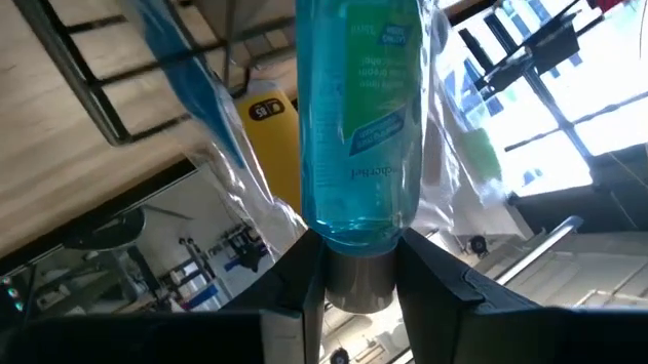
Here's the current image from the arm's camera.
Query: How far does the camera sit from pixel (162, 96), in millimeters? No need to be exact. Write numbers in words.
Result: two hundred eighty-one millimetres
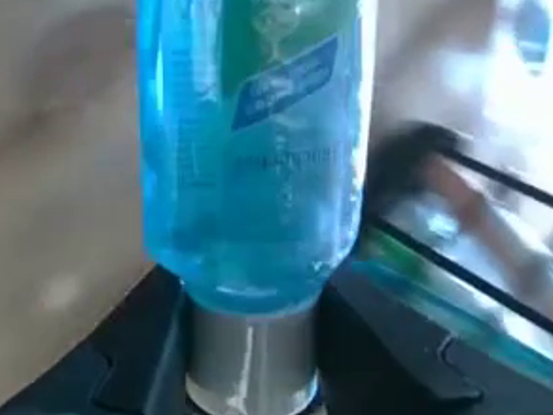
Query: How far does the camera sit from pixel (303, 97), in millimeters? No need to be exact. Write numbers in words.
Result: seventy-one millimetres
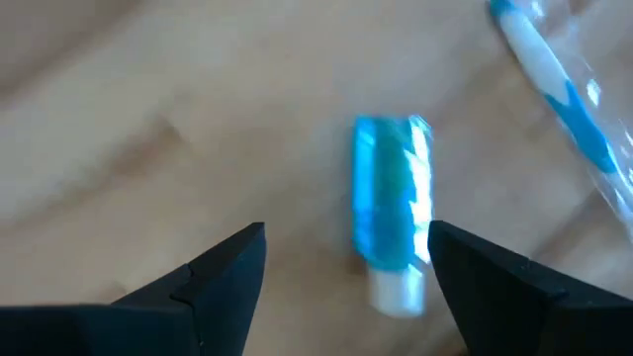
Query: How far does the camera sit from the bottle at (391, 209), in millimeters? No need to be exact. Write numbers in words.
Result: one hundred twenty-nine millimetres
